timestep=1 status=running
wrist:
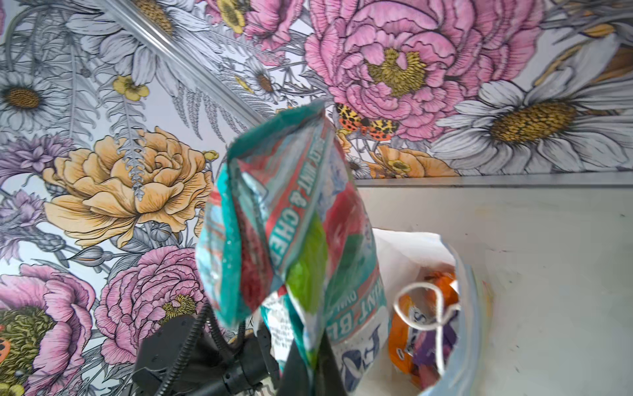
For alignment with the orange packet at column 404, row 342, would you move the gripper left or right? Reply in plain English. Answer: From what I can see, right.
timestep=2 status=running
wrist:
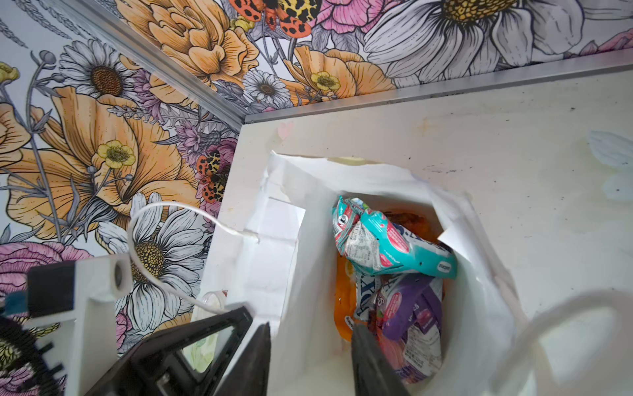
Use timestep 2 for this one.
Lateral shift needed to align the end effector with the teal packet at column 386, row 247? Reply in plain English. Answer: That's 0.076 metres to the right.
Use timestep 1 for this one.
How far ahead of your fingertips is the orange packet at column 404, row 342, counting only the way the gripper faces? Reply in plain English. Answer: 0.166 metres more.
